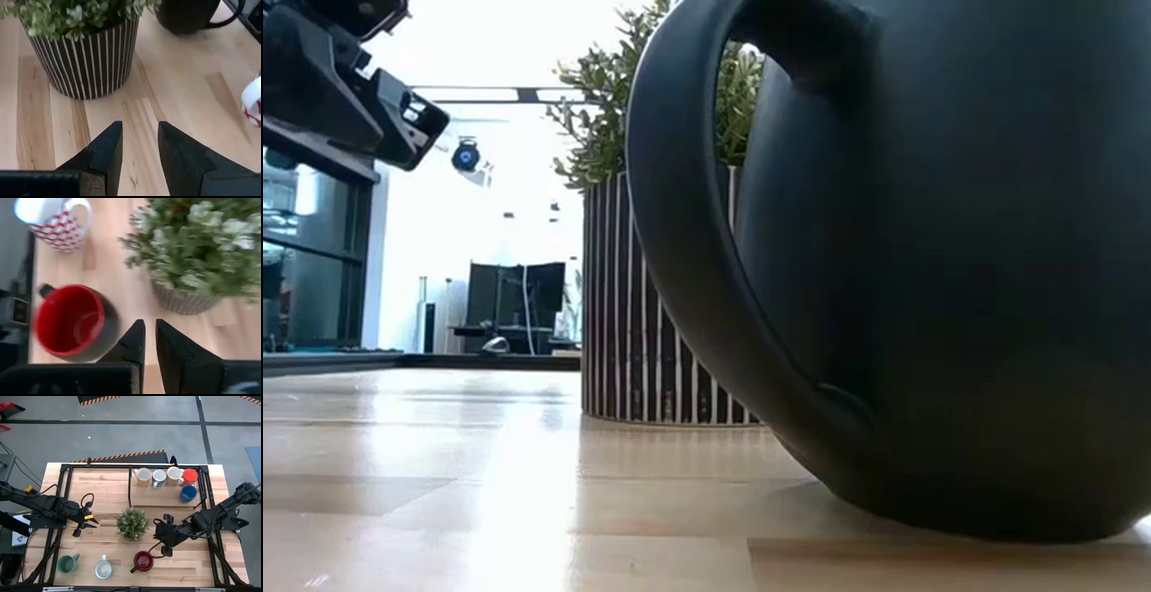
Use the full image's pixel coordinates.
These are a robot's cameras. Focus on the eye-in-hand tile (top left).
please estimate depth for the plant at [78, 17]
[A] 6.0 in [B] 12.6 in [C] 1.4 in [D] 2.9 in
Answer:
[A] 6.0 in
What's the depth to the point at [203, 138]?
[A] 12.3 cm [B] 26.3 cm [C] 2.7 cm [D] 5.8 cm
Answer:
[B] 26.3 cm
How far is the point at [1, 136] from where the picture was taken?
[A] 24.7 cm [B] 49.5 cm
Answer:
[A] 24.7 cm
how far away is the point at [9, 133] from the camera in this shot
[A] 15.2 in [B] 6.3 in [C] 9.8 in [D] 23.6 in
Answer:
[C] 9.8 in
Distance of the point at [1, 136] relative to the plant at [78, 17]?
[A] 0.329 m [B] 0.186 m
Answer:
[B] 0.186 m
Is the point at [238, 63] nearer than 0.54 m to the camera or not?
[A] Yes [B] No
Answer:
[A] Yes
